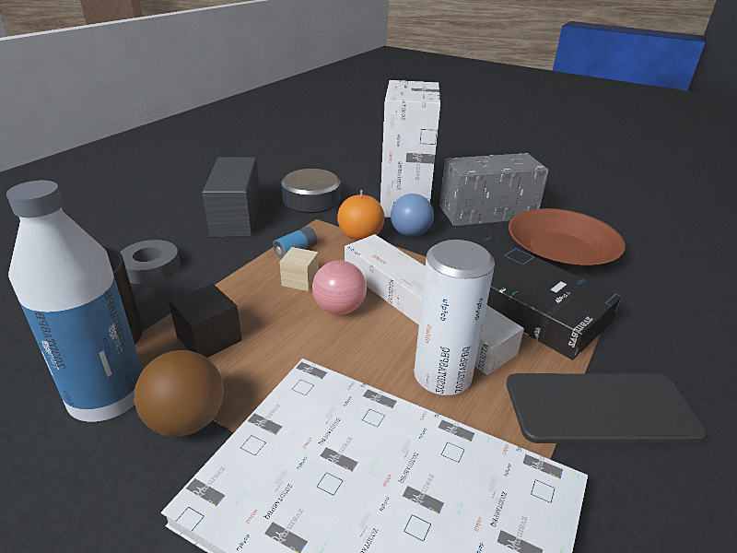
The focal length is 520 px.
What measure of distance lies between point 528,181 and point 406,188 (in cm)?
16.5

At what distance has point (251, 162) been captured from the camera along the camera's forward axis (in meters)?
0.723

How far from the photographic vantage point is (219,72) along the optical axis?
1.154 meters

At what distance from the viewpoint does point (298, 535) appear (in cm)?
33.9

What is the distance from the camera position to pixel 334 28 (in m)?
1.463

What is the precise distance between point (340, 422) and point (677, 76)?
1804 mm

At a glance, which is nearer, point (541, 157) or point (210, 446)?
point (210, 446)

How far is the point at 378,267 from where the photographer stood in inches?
22.36

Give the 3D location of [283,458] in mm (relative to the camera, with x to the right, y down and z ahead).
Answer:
(-63, 135, 387)

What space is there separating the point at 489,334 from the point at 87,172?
2.291 ft

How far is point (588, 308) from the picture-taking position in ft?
1.703

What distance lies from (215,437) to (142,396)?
0.070 m

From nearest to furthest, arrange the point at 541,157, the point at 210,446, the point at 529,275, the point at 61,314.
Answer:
the point at 61,314 → the point at 210,446 → the point at 529,275 → the point at 541,157

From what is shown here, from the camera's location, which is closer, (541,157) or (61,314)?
(61,314)

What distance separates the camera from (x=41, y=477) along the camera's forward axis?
0.389 meters

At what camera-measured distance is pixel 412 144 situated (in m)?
0.677

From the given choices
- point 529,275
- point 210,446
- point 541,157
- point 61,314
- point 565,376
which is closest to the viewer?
point 61,314

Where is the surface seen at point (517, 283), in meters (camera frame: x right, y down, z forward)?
(0.157, 0.007, 0.551)

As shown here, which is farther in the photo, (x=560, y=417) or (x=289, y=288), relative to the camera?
(x=289, y=288)

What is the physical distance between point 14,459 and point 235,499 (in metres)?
0.186

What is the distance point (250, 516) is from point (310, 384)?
12.3 centimetres

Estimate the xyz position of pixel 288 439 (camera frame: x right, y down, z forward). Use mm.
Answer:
(-61, 125, 401)

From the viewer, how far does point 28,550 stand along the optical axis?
345mm
